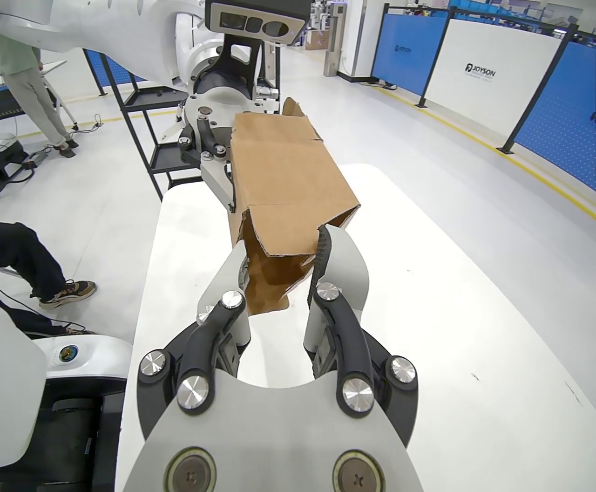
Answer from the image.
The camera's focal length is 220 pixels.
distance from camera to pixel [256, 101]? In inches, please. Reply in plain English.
From the lens, pixel [256, 101] is about 9.0 inches away.
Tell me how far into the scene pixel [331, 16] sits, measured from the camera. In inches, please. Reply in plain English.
Pixel [331, 16] is at a depth of 128.3 inches.
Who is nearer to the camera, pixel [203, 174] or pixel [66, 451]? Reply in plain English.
Between pixel [203, 174] and pixel [66, 451], the one closer to the camera is pixel [203, 174].
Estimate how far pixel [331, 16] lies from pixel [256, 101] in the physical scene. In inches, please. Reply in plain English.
A straight line from pixel [256, 101] to pixel [331, 16] would be 185.0 inches long.
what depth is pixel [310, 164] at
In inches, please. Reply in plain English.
The distance between the lens and pixel [310, 164] is 6.3 inches.
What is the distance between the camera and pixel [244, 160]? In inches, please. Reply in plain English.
The z-distance from the camera to pixel [244, 160] is 6.0 inches.
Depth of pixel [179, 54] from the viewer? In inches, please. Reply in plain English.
From the viewpoint of this photo, pixel [179, 54] is 9.3 inches away.
